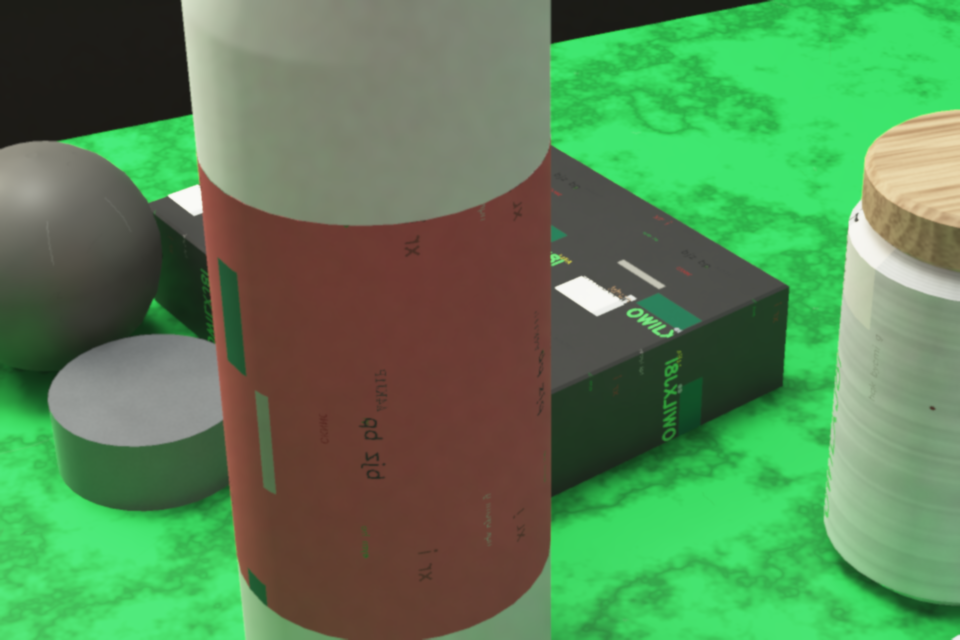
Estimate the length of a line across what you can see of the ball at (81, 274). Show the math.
Actual span ≈ 6.1 cm
Edge pixels: (81, 148), (81, 354)
Apparent span = 354 − 148 = 206 px
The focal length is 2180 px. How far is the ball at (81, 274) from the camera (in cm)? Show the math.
Distance = focal length × actual span / apparent span = 2180 × 6.1 / 206 = 64.6 cm
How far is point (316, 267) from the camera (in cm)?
44.5
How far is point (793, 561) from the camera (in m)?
0.58
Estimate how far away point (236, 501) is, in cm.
50.5
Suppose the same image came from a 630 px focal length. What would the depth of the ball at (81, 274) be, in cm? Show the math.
Distance = focal length × actual span / apparent span = 630 × 6.1 / 206 = 18.7 cm
